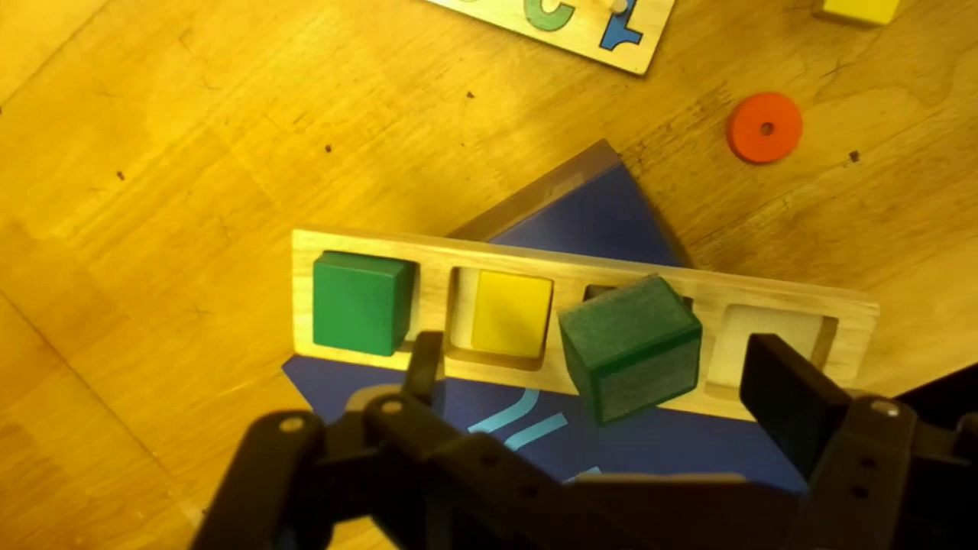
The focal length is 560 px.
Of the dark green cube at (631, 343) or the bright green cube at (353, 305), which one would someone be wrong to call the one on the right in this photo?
the bright green cube
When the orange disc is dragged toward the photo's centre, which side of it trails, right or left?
right
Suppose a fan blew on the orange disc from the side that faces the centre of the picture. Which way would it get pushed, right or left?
right
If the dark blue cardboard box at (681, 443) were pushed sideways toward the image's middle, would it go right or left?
left
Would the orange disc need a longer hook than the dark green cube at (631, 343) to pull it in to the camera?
yes
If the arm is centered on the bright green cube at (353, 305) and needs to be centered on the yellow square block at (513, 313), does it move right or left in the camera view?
right
